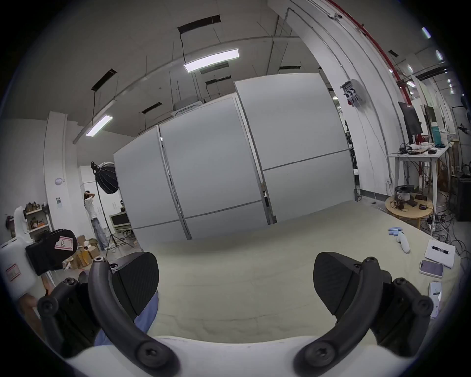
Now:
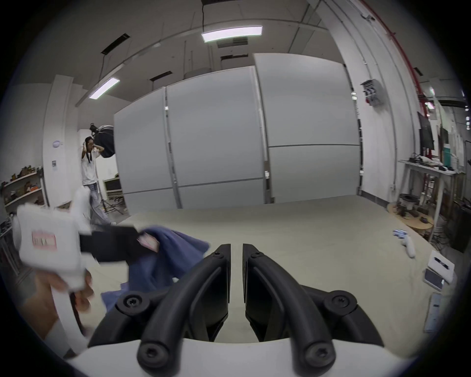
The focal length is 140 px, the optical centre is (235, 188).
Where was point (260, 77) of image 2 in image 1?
[244, 105]
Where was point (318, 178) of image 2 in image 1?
[314, 190]
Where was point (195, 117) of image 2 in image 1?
[190, 152]
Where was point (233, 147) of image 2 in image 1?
[229, 176]
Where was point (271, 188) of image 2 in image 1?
[270, 207]
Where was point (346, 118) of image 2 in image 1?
[331, 126]
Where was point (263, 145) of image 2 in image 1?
[257, 168]
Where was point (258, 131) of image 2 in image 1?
[251, 156]
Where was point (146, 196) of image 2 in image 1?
[154, 230]
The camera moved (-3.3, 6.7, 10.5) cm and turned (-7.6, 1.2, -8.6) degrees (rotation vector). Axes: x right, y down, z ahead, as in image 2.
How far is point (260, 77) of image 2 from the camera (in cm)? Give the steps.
Match in image 1: (244, 105)
Lens distortion: too large to triangulate
Depth by eye: about 112.4 cm
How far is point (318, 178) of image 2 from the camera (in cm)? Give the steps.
Match in image 1: (314, 190)
Lens distortion: too large to triangulate
Depth by eye: about 132.5 cm
